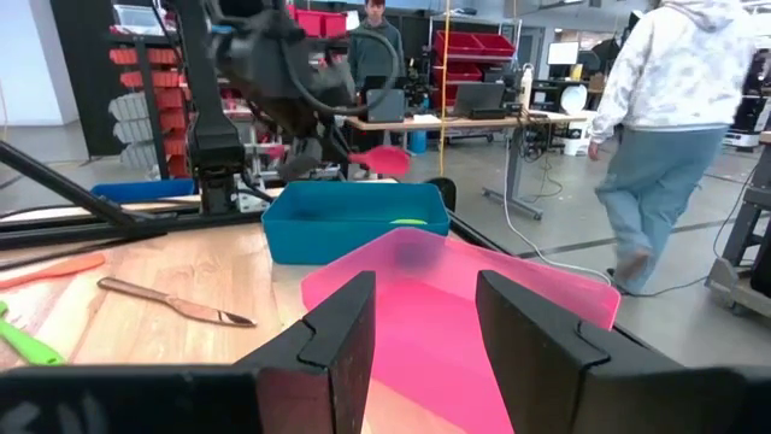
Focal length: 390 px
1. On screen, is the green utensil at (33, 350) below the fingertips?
Yes.
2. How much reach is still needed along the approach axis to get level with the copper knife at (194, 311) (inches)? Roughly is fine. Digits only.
11
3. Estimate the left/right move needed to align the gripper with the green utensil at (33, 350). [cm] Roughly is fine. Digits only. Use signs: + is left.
+34
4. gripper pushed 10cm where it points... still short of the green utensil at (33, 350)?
Yes.
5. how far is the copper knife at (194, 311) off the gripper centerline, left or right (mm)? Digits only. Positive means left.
+226
